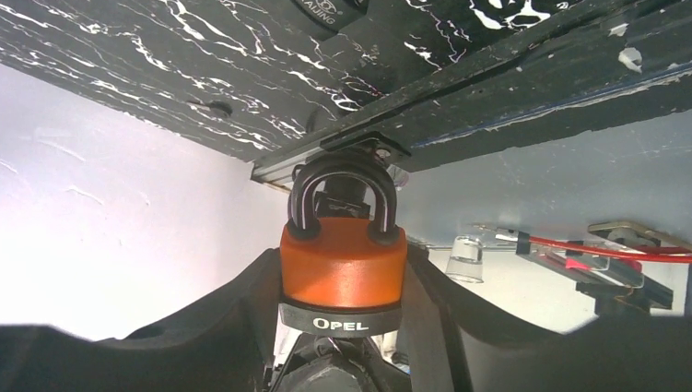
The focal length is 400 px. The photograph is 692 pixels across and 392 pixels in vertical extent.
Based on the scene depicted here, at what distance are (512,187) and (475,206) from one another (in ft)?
0.43

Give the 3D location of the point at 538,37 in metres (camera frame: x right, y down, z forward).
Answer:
(0.141, -0.116, 0.292)

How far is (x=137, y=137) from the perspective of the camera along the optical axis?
2.414ft

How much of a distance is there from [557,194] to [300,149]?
384 millimetres

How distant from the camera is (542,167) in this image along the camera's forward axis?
485 mm

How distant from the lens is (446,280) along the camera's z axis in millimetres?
107

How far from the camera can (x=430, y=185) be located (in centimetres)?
64.5

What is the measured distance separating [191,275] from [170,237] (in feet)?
0.27

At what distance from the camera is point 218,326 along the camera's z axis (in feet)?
0.25

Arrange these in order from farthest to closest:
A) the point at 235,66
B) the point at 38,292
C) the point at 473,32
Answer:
the point at 38,292, the point at 235,66, the point at 473,32

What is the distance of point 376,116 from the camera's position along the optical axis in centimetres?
46.8

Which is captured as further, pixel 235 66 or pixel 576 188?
pixel 576 188

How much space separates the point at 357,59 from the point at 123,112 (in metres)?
0.47

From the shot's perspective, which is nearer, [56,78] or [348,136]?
[348,136]

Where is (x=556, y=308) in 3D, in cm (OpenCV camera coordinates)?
(54.6, 29.2, 101.9)

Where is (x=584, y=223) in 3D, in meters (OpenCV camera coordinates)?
(0.387, 0.045, 0.638)

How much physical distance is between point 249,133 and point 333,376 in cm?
49.7

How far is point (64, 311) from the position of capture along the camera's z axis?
65.0cm

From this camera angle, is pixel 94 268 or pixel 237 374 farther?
pixel 94 268

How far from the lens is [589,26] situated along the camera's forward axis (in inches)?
10.80

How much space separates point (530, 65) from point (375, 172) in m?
0.27

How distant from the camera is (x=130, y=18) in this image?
0.40 metres

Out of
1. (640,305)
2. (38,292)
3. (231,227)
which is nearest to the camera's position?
(38,292)
